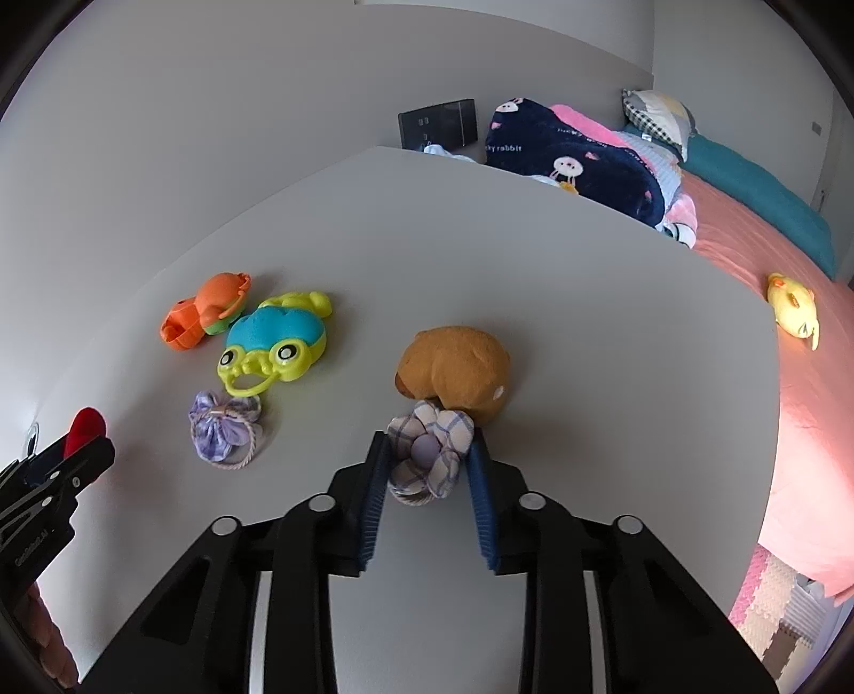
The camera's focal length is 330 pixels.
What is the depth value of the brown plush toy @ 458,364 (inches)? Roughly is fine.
About 5 in
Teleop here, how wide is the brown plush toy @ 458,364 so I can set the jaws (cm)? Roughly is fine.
About 4 cm
